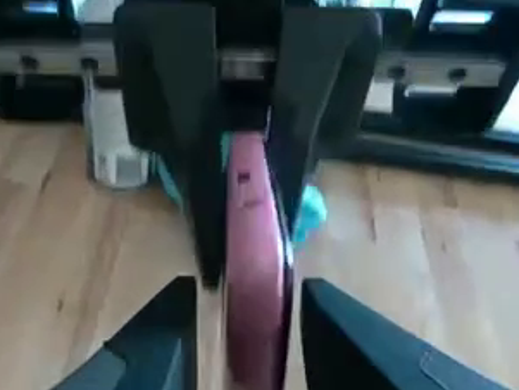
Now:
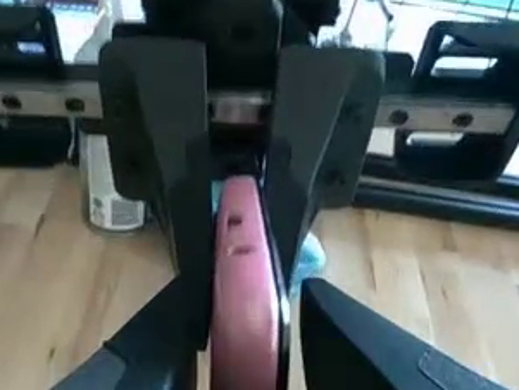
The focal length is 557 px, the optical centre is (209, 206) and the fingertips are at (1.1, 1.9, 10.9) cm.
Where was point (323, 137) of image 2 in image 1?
[324, 92]
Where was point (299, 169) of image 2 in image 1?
[301, 125]
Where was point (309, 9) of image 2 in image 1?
out of view
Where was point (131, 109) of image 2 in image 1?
[146, 69]
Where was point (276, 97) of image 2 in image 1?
[280, 54]
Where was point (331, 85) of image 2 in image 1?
[332, 42]
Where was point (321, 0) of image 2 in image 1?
out of view
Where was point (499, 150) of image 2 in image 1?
[492, 102]
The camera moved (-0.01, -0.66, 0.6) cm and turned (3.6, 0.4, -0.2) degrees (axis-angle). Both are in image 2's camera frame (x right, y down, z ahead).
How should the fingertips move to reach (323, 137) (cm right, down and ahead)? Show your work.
Same point in image 1: (324, 92)
Lens distortion: small
With the camera's turn undone = (324, 92) rotated by (-3.6, -0.4, 0.2) degrees = (319, 129)
Disparity in y = 129 - 137 = -8 px, too small to triangulate
Depth: about 14.5 cm
Right of the camera = (x - centre x) * depth / focal length = (323 - 209) * 14.5 / 557 = 3.0 cm
Down from the camera = (y - centre y) * depth / focal length = (137 - 206) * 14.5 / 557 = -1.8 cm
From the fingertips = (right, down, depth) - fingertips = (3.0, -1.8, 14.5) - (1.1, 1.9, 10.9) = (1.9, -3.7, 3.6) cm
Between the fingers? no
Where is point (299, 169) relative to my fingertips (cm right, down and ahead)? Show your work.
Same point in image 1: (301, 125)
Lens distortion: small
With the camera's turn undone = (301, 125) rotated by (-3.6, -0.4, 0.2) degrees = (297, 161)
Disparity in y = 161 - 169 = -8 px, too small to triangulate
Depth: about 14.1 cm
Right of the camera = (x - centre x) * depth / focal length = (299 - 209) * 14.1 / 557 = 2.3 cm
Down from the camera = (y - centre y) * depth / focal length = (169 - 206) * 14.1 / 557 = -0.9 cm
From the fingertips = (right, down, depth) - fingertips = (2.3, -0.9, 14.1) - (1.1, 1.9, 10.9) = (1.2, -2.8, 3.2) cm
Between the fingers? no
